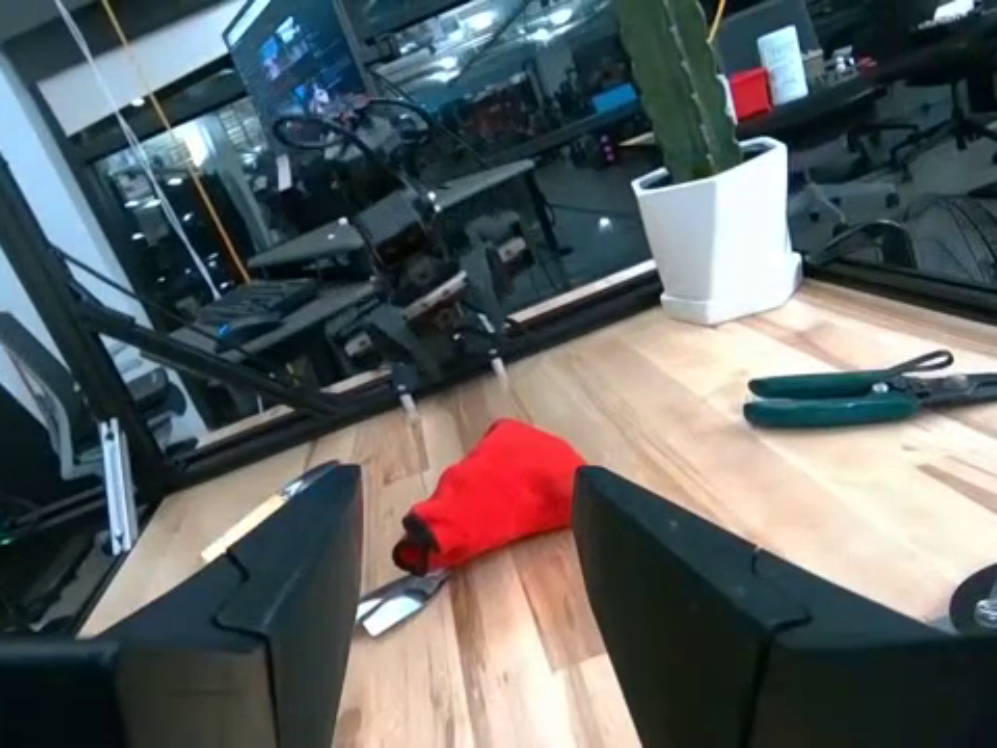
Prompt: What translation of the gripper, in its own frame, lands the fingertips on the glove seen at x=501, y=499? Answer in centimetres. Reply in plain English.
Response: Measured from the fingertips in the end effector's frame, the glove seen at x=501, y=499 lies 4.2 cm right, 16.4 cm down and 26.6 cm forward.

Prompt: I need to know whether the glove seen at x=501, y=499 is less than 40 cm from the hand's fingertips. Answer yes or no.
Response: yes

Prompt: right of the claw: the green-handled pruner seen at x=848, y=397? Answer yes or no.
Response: yes

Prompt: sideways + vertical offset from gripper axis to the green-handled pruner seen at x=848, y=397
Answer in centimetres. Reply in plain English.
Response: The sideways and vertical offset from the gripper's axis to the green-handled pruner seen at x=848, y=397 is 26.4 cm right and 10.8 cm down.

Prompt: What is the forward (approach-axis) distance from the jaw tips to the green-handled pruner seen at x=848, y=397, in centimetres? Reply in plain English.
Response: Counting only the direction the gripper points, the green-handled pruner seen at x=848, y=397 is ahead of the jaw tips by 29.7 cm.

